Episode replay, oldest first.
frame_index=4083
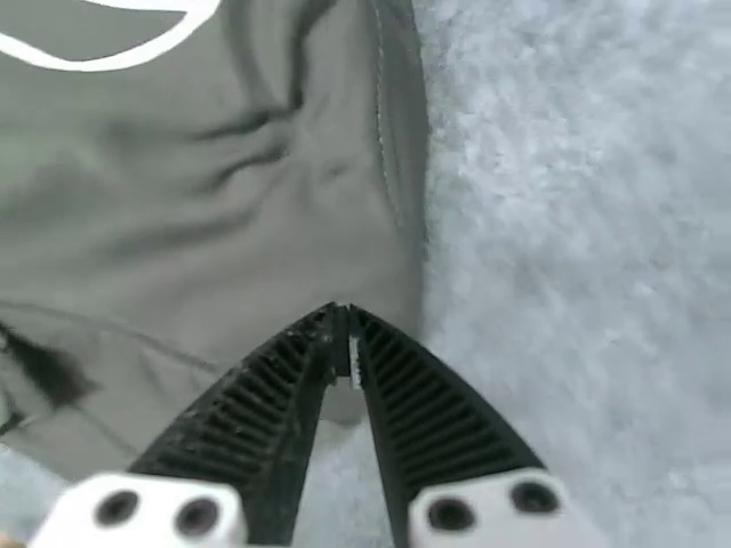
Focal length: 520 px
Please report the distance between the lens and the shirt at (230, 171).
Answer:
Approx. 15.2 cm.
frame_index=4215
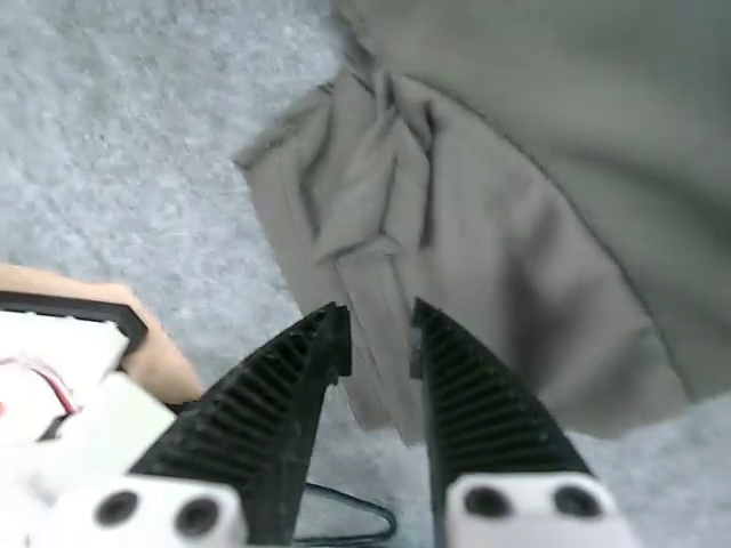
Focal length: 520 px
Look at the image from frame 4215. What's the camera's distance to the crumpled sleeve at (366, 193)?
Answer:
Approx. 15.5 cm.
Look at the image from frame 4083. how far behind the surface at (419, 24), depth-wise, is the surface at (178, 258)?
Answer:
Approx. 3.2 cm.
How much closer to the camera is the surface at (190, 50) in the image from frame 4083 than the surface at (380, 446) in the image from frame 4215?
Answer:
7.9 cm.
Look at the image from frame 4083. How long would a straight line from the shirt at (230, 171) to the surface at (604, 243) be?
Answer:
Approx. 11.4 cm.
